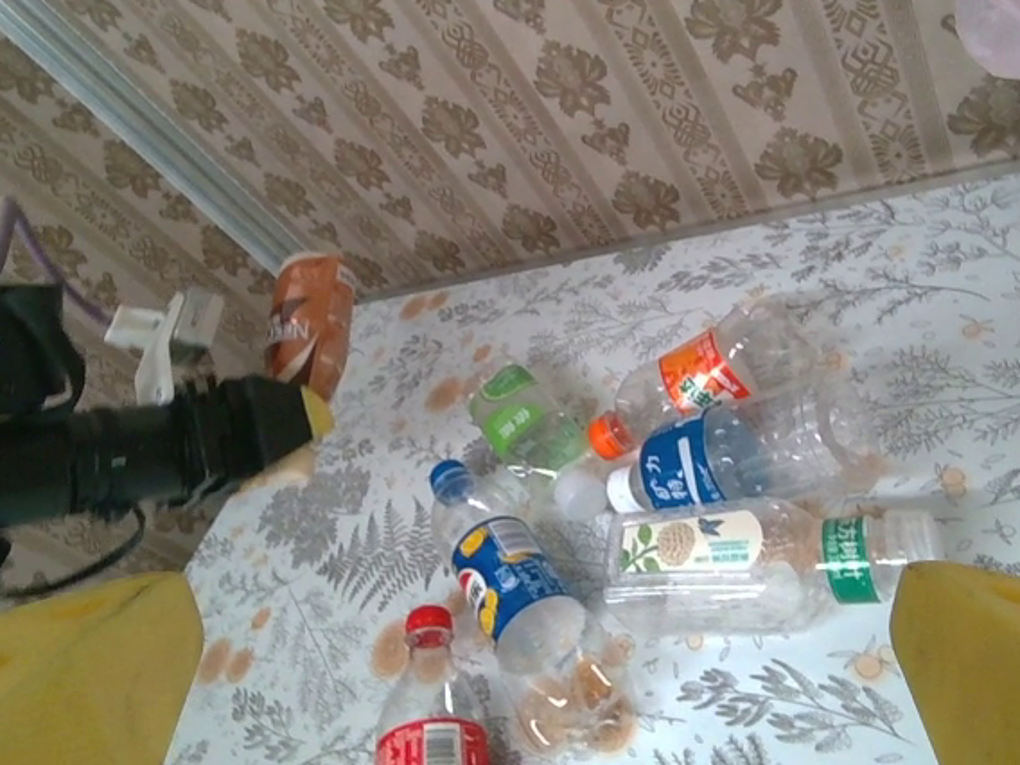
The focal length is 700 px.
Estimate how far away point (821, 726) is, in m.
0.324
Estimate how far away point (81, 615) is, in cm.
7.7
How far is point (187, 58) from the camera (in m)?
0.710
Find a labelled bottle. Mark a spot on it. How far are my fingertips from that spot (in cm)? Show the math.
Where the fingertips would meet: pixel (545, 600), depth ≈ 9.3 cm
Labelled bottle: pixel (796, 442), depth ≈ 34.8 cm
Forward = object depth - fingertip depth = 34.8 - 9.3 = 25.5 cm
Right of the fingertips ≈ 12.8 cm
Down from the fingertips ≈ 1.9 cm
Distance = √(forward² + right² + down²) = √(25.5² + 12.8² + 1.9²) = 28.6 cm
